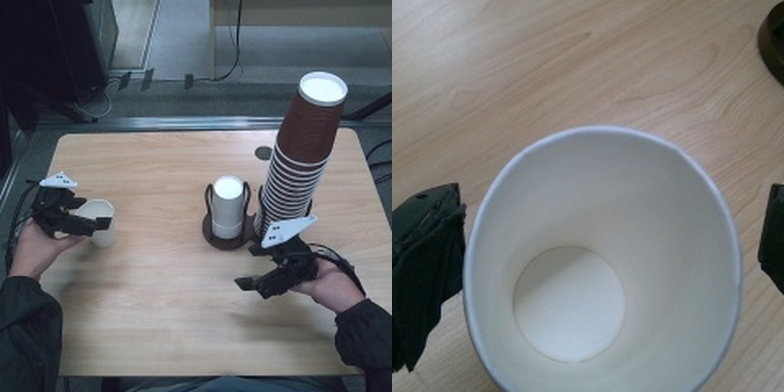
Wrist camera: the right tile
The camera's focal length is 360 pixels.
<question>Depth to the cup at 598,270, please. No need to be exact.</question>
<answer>Approximately 18 centimeters.</answer>
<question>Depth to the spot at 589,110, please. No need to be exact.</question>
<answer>Approximately 22 centimeters.</answer>
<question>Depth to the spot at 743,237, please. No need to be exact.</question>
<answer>Approximately 20 centimeters.</answer>
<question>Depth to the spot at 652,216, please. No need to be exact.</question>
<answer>Approximately 11 centimeters.</answer>
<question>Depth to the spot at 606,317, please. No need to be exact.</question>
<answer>Approximately 17 centimeters.</answer>
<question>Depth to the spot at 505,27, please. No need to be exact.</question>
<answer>Approximately 24 centimeters.</answer>
